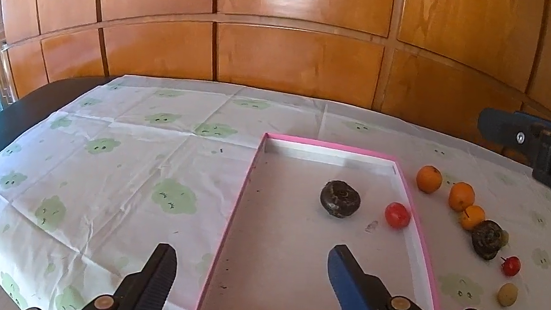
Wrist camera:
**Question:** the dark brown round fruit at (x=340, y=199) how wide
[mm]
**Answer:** My estimate is 43mm.

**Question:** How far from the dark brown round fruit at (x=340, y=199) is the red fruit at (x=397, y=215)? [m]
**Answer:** My estimate is 0.069m.

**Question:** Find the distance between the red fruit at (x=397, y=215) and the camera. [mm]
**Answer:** The depth is 264mm.

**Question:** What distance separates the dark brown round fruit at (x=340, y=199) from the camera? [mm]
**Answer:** About 275mm.

